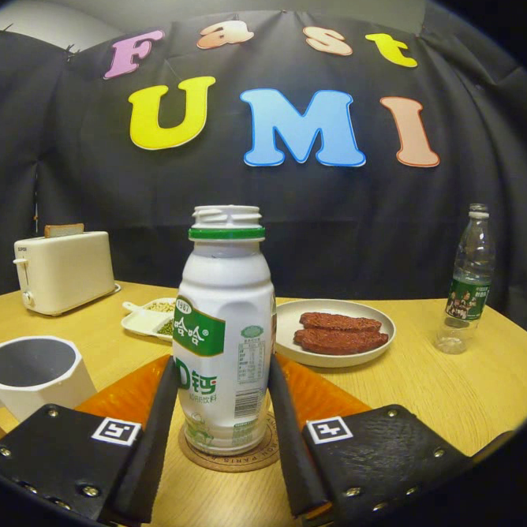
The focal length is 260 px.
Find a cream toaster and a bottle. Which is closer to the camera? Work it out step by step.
Cream toaster: at (64, 260), depth ≈ 48.8 cm
Bottle: at (225, 305), depth ≈ 10.8 cm
Depths: 10.8 < 48.8
Closer to the camera: bottle
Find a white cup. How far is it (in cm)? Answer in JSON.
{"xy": [35, 375], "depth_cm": 13.7}
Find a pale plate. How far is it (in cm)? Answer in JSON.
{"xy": [323, 305], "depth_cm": 40.3}
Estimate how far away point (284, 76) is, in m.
0.649
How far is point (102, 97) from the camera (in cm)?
81.0
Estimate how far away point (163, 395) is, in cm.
9.9
